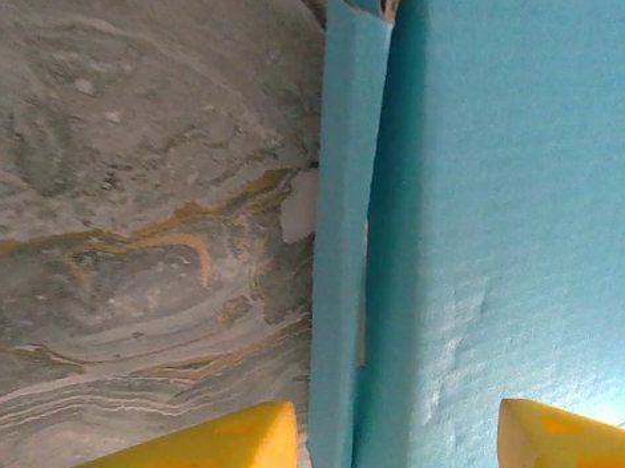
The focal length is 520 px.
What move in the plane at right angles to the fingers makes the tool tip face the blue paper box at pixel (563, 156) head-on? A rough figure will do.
4 centimetres to the right, then 4 centimetres up
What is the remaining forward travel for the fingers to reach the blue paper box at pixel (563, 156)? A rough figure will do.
5 centimetres
